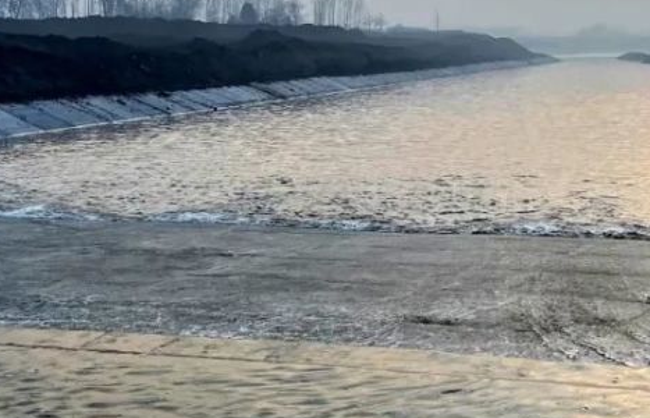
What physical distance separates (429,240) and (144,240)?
6.58 metres

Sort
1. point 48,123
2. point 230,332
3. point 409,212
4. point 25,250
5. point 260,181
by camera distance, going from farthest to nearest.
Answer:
point 48,123
point 260,181
point 409,212
point 25,250
point 230,332

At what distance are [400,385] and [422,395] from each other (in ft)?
1.44

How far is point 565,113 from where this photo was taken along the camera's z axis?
6431cm

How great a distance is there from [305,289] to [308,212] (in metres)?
8.77

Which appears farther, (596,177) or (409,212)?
(596,177)

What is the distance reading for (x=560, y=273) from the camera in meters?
18.4

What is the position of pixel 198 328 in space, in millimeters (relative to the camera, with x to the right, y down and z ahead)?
(-1938, 1824, 14977)

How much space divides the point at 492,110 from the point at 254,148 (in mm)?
29132

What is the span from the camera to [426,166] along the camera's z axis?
118 feet

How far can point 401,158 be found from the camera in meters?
38.6

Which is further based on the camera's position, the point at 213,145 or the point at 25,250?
the point at 213,145

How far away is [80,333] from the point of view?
14712mm

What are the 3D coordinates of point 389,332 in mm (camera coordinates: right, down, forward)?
(979, 1863, 14629)

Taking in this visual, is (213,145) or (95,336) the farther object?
(213,145)

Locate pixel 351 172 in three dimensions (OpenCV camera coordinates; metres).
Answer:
(0.96, -1.33, 34.43)

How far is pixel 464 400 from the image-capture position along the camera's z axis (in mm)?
11508

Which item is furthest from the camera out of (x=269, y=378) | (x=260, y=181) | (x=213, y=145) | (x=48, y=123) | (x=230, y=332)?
(x=48, y=123)

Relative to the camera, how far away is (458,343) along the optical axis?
1407cm

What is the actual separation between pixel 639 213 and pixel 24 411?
18.5m

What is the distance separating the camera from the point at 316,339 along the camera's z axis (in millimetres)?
14281

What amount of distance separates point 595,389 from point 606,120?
48.6 meters

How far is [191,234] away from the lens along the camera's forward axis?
2311 centimetres
